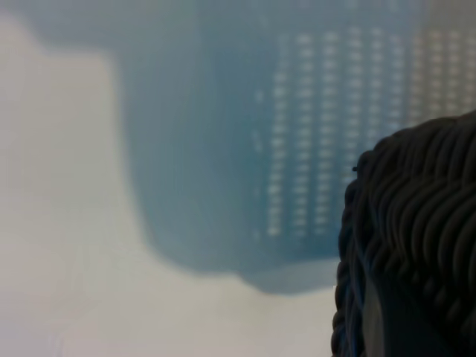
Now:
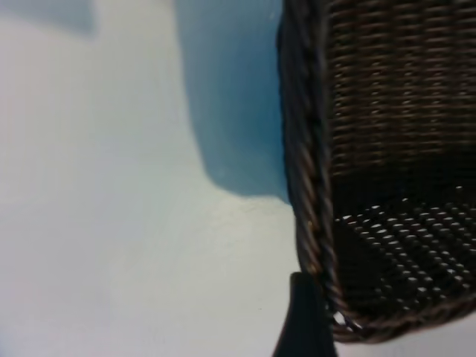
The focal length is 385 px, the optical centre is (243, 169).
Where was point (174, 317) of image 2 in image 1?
out of view
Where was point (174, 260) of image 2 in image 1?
out of view
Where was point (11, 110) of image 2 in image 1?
out of view
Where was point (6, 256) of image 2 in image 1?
out of view
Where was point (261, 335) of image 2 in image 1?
out of view
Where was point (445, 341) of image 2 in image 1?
out of view
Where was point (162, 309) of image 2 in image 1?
out of view
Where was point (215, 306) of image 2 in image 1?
out of view
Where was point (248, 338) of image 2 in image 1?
out of view
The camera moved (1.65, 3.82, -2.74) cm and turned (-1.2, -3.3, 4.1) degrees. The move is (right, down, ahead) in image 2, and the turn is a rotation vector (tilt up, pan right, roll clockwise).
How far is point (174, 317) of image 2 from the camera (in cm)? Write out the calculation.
In image 1: out of view, so can't triangulate
Depth by eye ≈ 22.8 cm
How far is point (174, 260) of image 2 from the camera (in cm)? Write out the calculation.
In image 1: out of view, so can't triangulate
Depth by eye ≈ 21.5 cm
